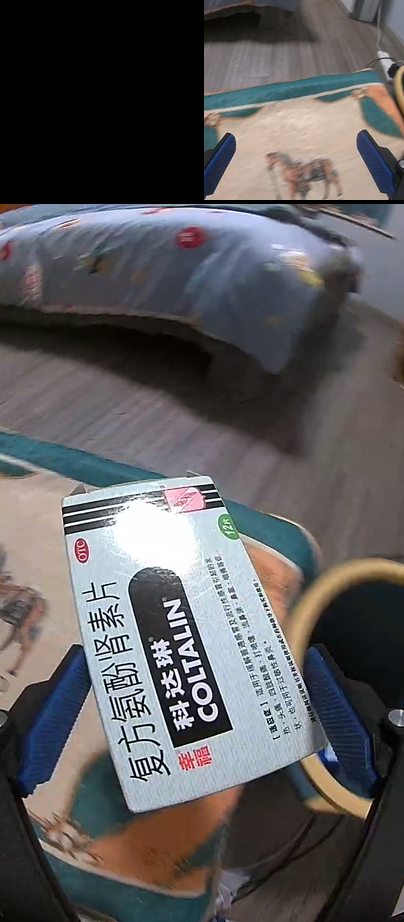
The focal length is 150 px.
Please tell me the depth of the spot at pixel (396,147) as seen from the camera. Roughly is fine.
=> Approximately 27 cm.
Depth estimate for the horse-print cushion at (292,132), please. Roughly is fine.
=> Approximately 28 cm.
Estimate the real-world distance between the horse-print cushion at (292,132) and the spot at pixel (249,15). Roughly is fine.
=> Approximately 101 cm.
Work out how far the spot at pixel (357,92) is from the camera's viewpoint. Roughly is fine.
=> Approximately 33 cm.
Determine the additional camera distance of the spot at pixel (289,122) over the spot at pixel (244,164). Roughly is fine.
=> Approximately 5 cm.
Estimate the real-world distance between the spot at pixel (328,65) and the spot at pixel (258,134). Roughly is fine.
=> Approximately 54 cm.
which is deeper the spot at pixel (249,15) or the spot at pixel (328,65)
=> The spot at pixel (249,15).
